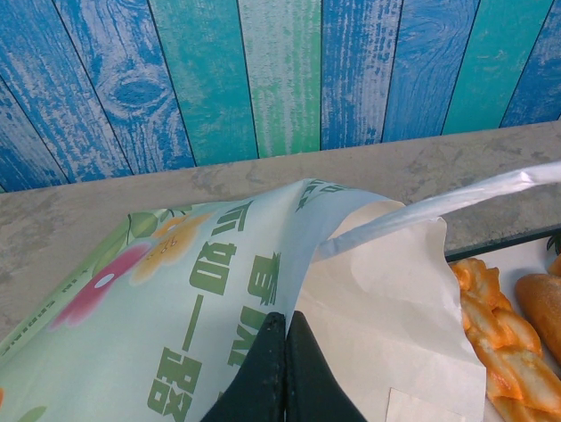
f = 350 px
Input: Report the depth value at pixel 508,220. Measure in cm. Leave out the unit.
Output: 39.9
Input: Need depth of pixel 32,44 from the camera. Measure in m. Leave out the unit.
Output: 0.385
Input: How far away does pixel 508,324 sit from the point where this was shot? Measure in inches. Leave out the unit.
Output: 11.4
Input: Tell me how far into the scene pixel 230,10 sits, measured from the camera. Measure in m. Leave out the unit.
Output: 0.386
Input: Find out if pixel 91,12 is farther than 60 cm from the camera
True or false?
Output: False.
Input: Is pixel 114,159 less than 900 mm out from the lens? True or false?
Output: True.
